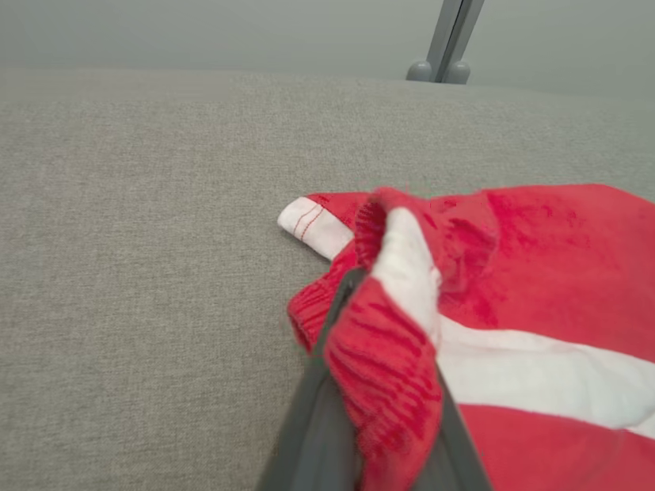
1. between the spot at <116, 239> and the spot at <66, 378> which is further from camera
The spot at <116, 239>, it's more distant.
2. is the camera less than 20 cm away from the spot at <554, 168>
No.
3. The spot at <155, 453> or the spot at <421, 139>: which one is farther away from the camera?
The spot at <421, 139> is further away.
4. I want to know how far the spot at <97, 129> is from the camera.
Its depth is about 27.7 cm.
5. How far away does the spot at <58, 104> sit from the point where this was shot?
Maybe 29.3 cm.
